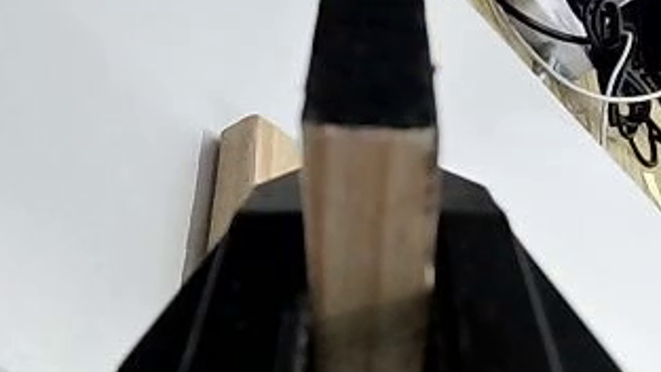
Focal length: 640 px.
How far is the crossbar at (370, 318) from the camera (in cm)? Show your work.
Real size: about 1.2 cm
Edge pixels: (311, 318), (427, 318)
Size in the image = 427 - 311 = 116 px
Distance from the camera = focal length * real size / size in the image = 640 * 1.2 / 116 = 6.6 cm
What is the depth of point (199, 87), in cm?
22.8
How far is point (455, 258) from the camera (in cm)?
7.0
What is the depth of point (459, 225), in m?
0.074
